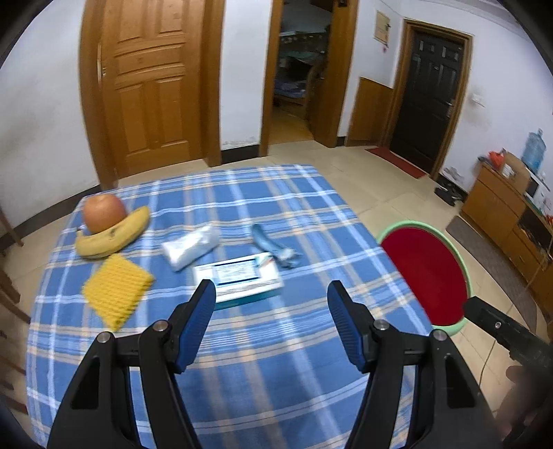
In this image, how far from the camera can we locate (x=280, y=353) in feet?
0.586

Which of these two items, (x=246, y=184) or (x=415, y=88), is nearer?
(x=246, y=184)

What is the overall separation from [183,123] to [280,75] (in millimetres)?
3490

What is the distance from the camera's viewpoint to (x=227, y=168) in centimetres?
160.2

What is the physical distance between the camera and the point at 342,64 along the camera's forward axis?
61.01 inches

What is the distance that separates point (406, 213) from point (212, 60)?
1.775 metres

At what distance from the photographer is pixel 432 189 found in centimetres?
181.8

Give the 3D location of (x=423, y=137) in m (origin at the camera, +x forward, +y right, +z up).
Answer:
(2.037, 1.912, 1.168)

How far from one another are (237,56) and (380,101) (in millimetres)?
1874

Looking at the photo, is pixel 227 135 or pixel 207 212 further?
pixel 227 135

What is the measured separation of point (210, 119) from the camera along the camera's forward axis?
1.351m

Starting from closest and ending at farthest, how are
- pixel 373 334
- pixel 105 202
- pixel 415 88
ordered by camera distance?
pixel 373 334, pixel 105 202, pixel 415 88

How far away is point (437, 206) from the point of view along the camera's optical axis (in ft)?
5.092

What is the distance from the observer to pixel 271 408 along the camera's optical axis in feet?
0.448

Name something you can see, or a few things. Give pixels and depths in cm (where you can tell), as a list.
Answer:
- apple (104, 212): 23.1 cm
- clear plastic packet (192, 245)
- white-and-teal box (242, 278): 21.8 cm
- crumpled blue wrapper (273, 244): 27.0 cm
- blue plaid tablecloth (259, 345): 18.3 cm
- banana (114, 235): 22.7 cm

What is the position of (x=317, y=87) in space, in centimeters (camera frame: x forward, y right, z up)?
(223.9, 55.7, 179.9)

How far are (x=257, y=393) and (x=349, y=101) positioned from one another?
8.153 feet

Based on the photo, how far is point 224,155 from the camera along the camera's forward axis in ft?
5.292
